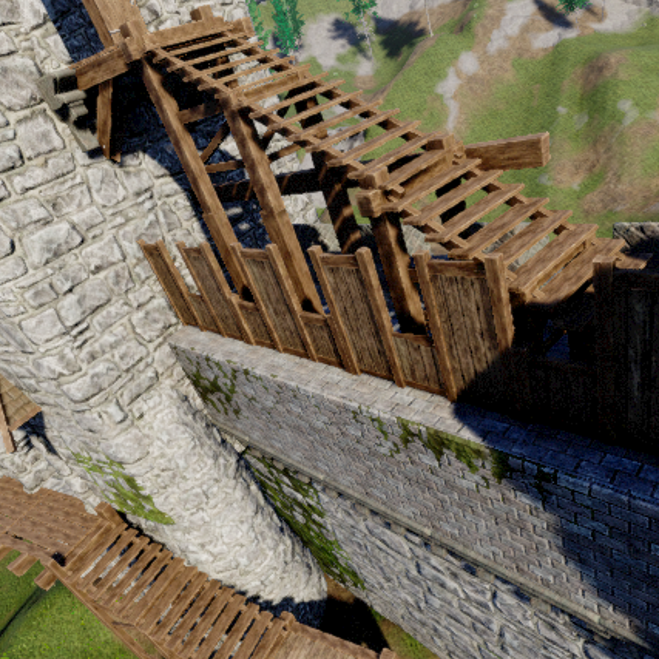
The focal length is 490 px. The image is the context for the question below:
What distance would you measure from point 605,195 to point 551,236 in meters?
6.84

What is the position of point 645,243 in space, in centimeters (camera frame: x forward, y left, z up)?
(734, -486, 130)

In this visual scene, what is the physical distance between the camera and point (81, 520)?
13.7 m

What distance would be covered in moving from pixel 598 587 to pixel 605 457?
1.89 meters

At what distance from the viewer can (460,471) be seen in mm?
6357

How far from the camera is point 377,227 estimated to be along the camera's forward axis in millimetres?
6981

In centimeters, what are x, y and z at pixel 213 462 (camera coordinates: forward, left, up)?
(1222, 282, -333)

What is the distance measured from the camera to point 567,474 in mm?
5046

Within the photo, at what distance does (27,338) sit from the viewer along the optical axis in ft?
32.5

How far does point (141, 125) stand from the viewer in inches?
451

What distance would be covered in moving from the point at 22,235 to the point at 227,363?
4.30 m

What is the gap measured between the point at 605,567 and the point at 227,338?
818cm

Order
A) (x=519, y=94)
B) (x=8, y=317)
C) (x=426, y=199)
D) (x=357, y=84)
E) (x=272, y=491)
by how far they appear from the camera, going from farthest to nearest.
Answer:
(x=357, y=84) → (x=519, y=94) → (x=426, y=199) → (x=272, y=491) → (x=8, y=317)

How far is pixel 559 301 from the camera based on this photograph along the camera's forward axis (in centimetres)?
540

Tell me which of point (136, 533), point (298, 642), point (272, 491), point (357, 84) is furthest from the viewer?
point (357, 84)

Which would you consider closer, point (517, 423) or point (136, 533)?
point (517, 423)

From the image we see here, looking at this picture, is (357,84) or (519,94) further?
(357,84)

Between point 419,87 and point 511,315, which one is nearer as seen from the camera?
point 511,315

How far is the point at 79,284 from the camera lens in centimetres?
1041

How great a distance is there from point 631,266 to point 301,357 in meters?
5.48

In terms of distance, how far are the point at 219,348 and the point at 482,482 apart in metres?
6.41

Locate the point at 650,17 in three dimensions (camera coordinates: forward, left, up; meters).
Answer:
(62.74, -40.84, 39.20)

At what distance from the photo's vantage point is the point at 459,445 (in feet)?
19.9
